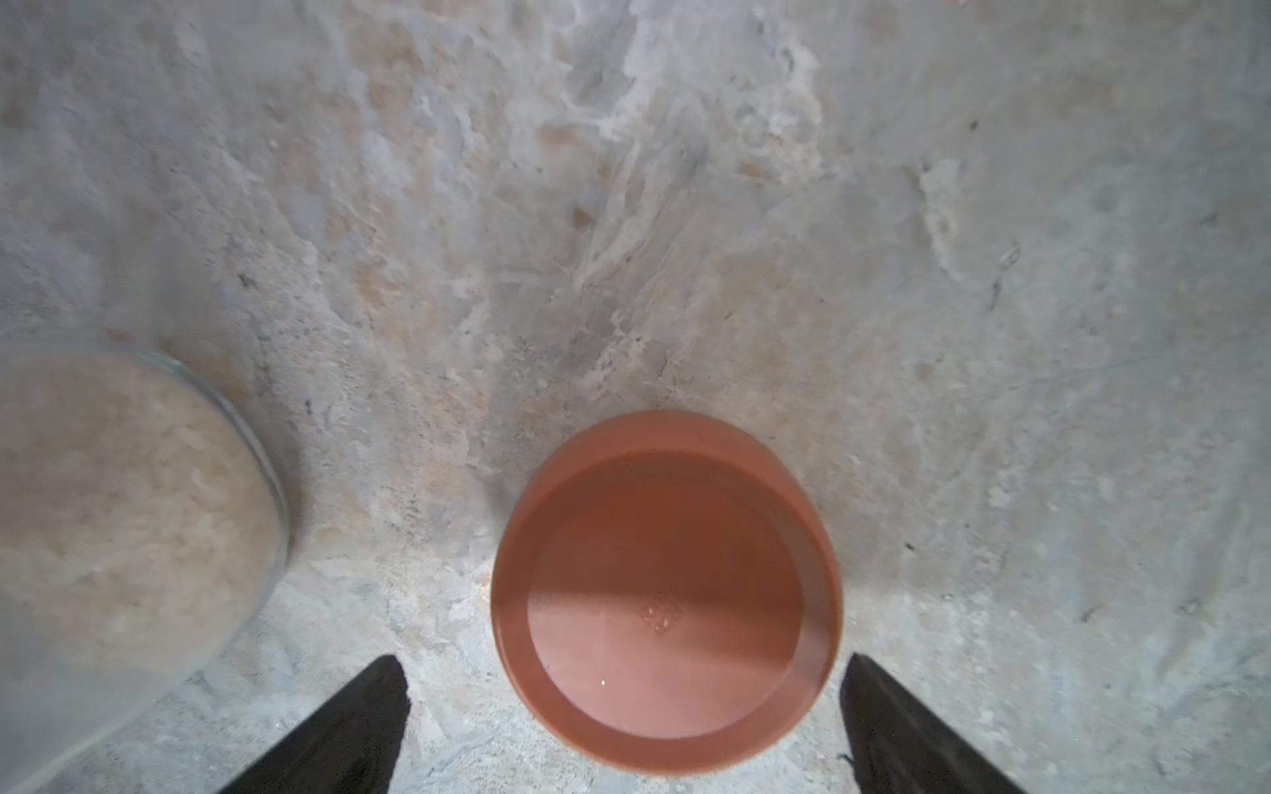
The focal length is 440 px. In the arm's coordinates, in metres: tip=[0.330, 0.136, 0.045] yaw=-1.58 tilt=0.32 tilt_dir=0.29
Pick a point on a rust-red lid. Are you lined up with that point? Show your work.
Rust-red lid: at (668, 599)
Going straight down, the gripper lands at: (618, 675)
Gap right in the picture ≈ 0.010 m
Gap up in the picture ≈ 0.019 m
Picture right, in the arm's axes = (cos(yaw), sin(yaw)) = (cos(-1.58), sin(-1.58)) = (-0.009, -1.000)
Picture up, in the arm's axes = (-sin(yaw), cos(yaw)) = (1.000, -0.009)
Move = gap right × picture right + gap up × picture up = 0.010 × (-0.009, -1.000) + 0.019 × (1.000, -0.009) = (0.019, -0.010) m
Target = tip + move = (0.330, 0.136) + (0.019, -0.010) = (0.349, 0.126) m
Length of the move = √(0.019² + (-0.010)²) = 0.021 m
Lined up (within 0.02 m)? 0.021 ≥ 0.02, so no
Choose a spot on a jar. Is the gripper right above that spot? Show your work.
Jar: at (143, 508)
Going straight down, the gripper lands at: (618, 675)
Gap right in the picture ≈ -0.097 m
Gap up in the picture ≈ 0.034 m
Picture right, in the arm's axes = (cos(yaw), sin(yaw)) = (cos(-1.58), sin(-1.58)) = (-0.009, -1.000)
Picture up, in the arm's axes = (-sin(yaw), cos(yaw)) = (1.000, -0.009)
Move = gap right × picture right + gap up × picture up = -0.097 × (-0.009, -1.000) + 0.034 × (1.000, -0.009) = (0.035, 0.097) m
Target = tip + move = (0.330, 0.136) + (0.035, 0.097) = (0.365, 0.233) m
Length of the move = √(0.035² + 0.097²) = 0.103 m
Lined up (within 0.02 m)? 0.103 ≥ 0.02, so no
